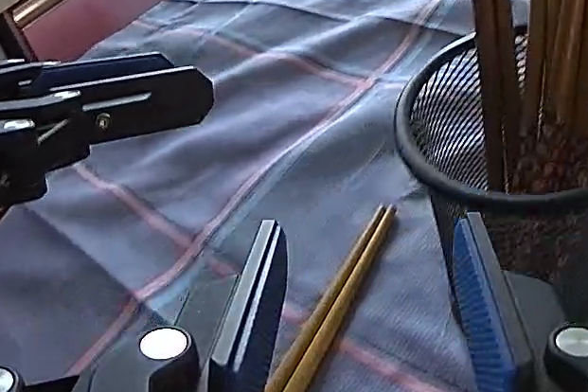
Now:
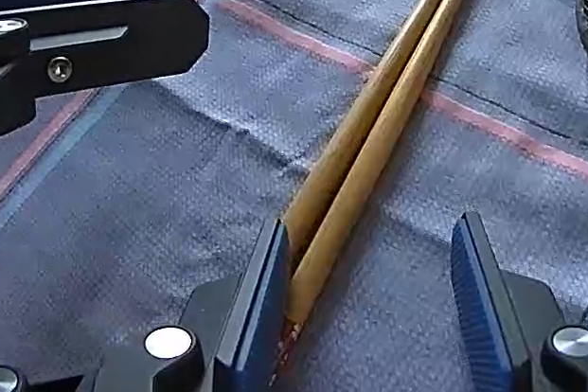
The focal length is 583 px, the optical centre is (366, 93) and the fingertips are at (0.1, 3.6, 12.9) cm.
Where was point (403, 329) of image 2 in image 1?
out of view
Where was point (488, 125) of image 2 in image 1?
[375, 363]
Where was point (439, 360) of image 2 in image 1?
out of view
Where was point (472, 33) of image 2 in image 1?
[372, 296]
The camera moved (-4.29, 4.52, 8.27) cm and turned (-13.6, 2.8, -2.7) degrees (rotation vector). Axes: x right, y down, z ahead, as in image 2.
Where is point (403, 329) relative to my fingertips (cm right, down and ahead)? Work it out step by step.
In image 1: out of view, so can't triangulate
Depth ≈ 11.7 cm
Right of the camera ≈ 0.8 cm
Down from the camera ≈ 5.1 cm
Offset = (right, down, depth) - fingertips = (0.8, 5.1, 11.7) - (0.1, 3.6, 12.9) = (0.7, 1.5, -1.2) cm
Is that point where the fingertips would close? maybe
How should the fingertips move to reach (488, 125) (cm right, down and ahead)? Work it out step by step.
In image 1: (375, 363)
Lens distortion: large, but it mostly cancels out here
Without the rotation = (375, 363) rotated by (13.6, -2.8, 2.7) degrees = (338, 209)
Parallax in x = 338 - 488 = -150 px
Pixels from centre = 338 - 366 = -28 px
Depth = (focal length × move right - pixels from centre × move ahead) / parallax = (583 × (-4.29) - (-28) × 8.27) / (-150) = (-2501.07 - (-231.56)) / (-150) = -2269.51 / (-150) = 15.1 cm
Right of the camera = (x - centre x) × depth / focal length = (488 - 366) × 15.1 / 583 = 3.2 cm
Down from the camera = (y - centre y) × depth / focal length = (125 - 93) × 15.1 / 583 = 0.8 cm
Offset = (right, down, depth) - fingertips = (3.2, 0.8, 15.1) - (0.1, 3.6, 12.9) = (3.1, -2.8, 2.2) cm
Is that point where the fingertips would close? no
